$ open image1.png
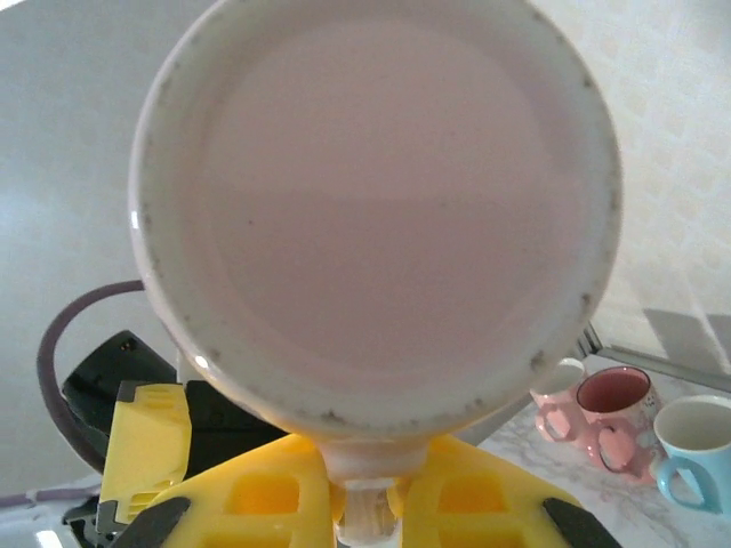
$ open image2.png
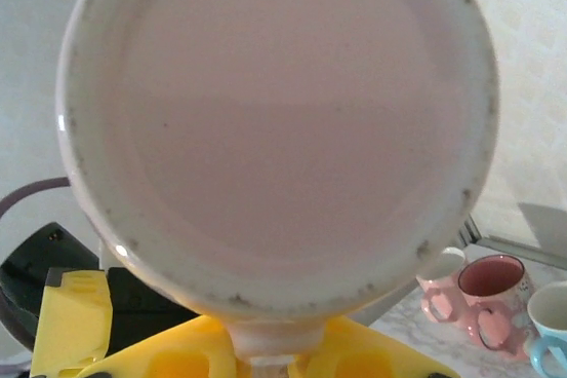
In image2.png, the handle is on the right.
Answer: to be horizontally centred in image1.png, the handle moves left.
